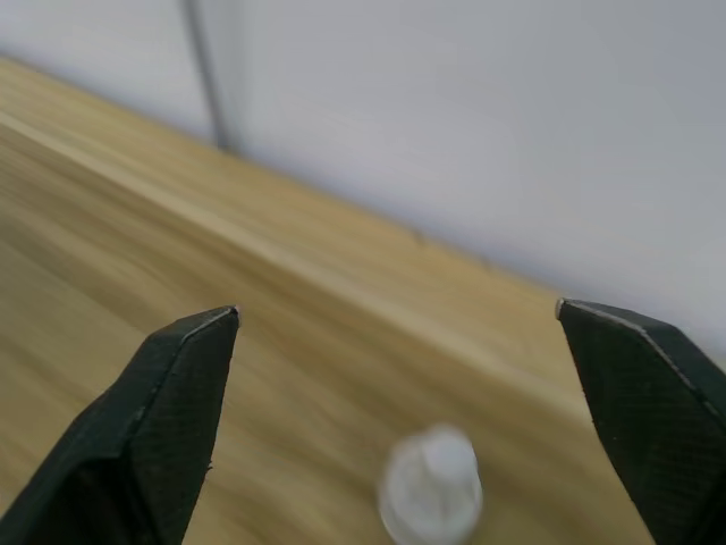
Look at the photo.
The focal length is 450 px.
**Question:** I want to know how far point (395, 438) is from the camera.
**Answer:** 0.129 metres

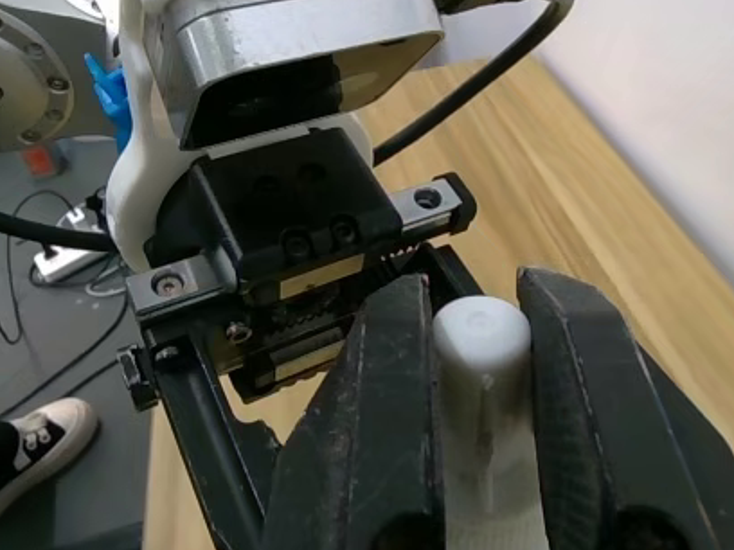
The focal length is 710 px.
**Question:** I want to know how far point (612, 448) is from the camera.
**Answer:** 0.063 metres

